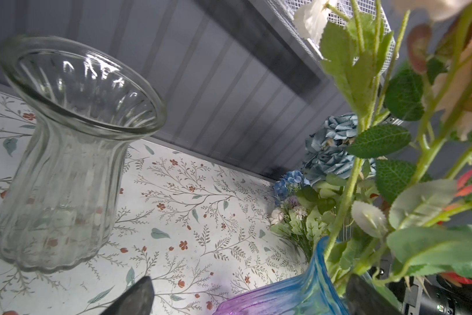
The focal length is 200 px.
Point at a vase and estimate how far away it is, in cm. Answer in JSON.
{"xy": [96, 106], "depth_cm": 18.0}
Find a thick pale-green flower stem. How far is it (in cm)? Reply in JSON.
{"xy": [346, 199], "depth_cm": 17.7}
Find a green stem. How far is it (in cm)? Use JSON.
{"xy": [390, 68], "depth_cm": 15.0}
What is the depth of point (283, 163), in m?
0.74
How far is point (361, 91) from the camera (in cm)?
14.9
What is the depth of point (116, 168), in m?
0.19
